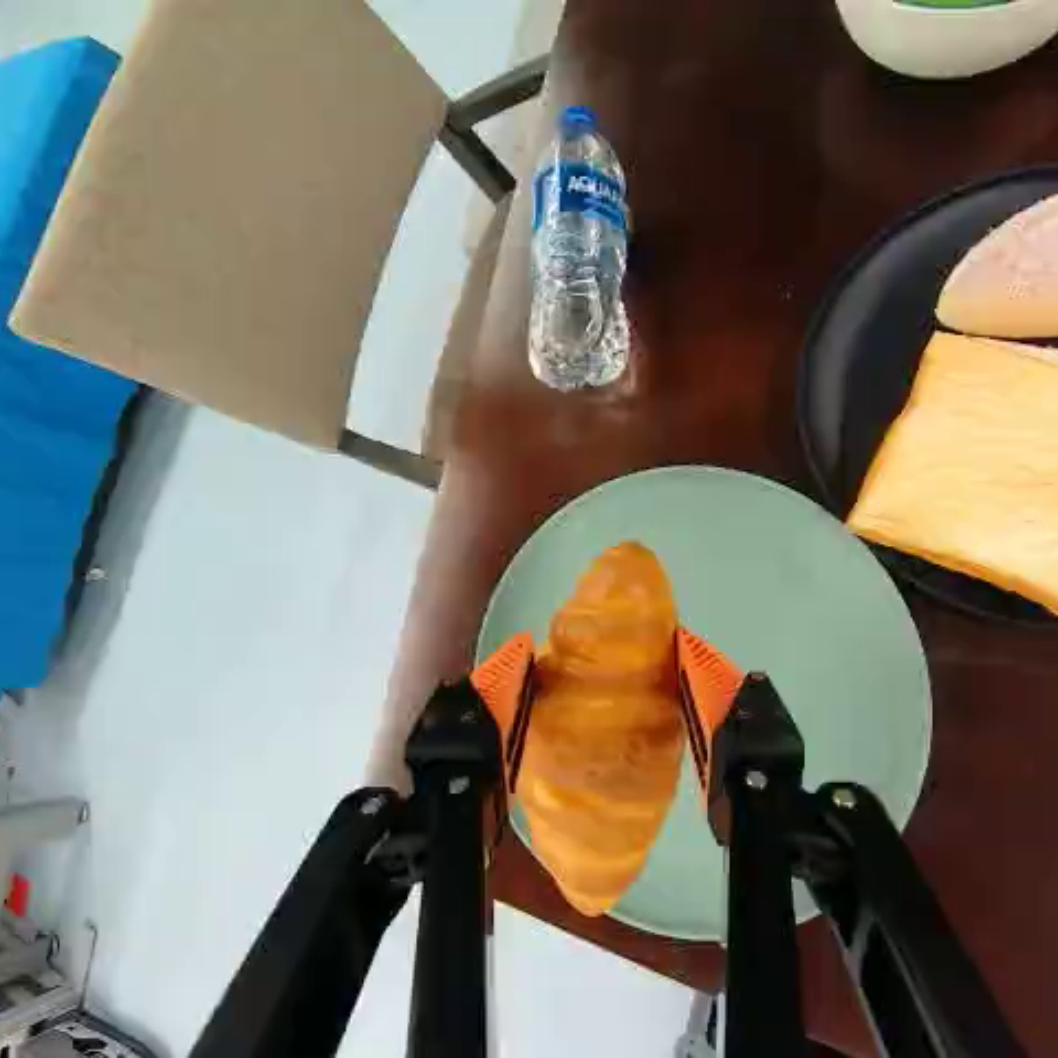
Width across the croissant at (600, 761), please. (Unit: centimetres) The croissant at (600, 761): about 4.7 cm.
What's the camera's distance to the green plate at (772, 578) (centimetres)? Estimated at 29.9 cm.
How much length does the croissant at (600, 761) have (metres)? It's about 0.120 m long.
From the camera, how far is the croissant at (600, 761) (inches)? Looks like 6.1 in.
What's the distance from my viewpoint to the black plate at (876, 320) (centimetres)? It's about 31.0 cm away.
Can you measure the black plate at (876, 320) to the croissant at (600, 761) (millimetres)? It comes to 300 mm.
